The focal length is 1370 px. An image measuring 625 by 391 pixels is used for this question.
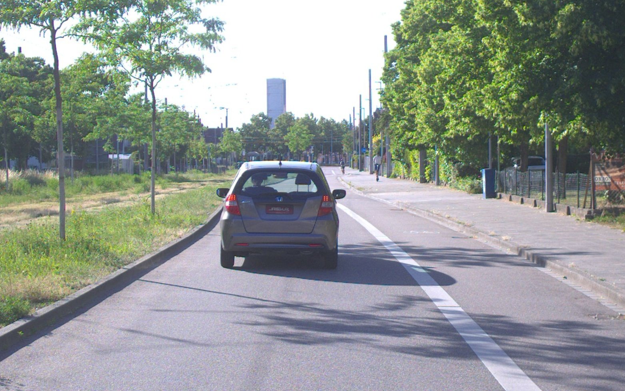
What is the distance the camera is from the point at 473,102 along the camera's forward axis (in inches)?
1516

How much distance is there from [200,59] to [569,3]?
7.79 meters

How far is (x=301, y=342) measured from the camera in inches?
471

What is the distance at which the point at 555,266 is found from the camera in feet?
66.3

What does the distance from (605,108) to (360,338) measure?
1824 cm

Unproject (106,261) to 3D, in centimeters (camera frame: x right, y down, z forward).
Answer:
(-268, 85, 1786)

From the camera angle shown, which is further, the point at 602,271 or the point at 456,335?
the point at 602,271

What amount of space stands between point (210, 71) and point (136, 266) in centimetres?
1076

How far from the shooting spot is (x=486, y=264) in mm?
20768

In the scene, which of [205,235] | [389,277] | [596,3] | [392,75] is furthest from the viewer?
[392,75]

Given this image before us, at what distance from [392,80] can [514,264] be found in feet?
166

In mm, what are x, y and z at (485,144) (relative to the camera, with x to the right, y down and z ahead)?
(6980, -2034, 55250)

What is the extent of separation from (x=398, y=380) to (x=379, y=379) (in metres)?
0.19

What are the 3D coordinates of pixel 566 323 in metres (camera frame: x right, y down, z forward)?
(2.56, 1.27, 13.79)

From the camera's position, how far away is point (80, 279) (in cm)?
1586

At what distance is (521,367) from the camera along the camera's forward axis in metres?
10.7

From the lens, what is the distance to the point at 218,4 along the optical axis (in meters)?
29.5

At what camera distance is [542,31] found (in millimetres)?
29923

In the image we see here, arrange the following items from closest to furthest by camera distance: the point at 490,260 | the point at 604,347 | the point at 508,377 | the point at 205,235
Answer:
the point at 508,377
the point at 604,347
the point at 490,260
the point at 205,235

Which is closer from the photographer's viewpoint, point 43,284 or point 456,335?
point 456,335

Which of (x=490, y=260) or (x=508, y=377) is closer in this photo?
(x=508, y=377)

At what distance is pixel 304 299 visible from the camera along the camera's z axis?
15651 mm

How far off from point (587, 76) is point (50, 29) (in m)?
14.5
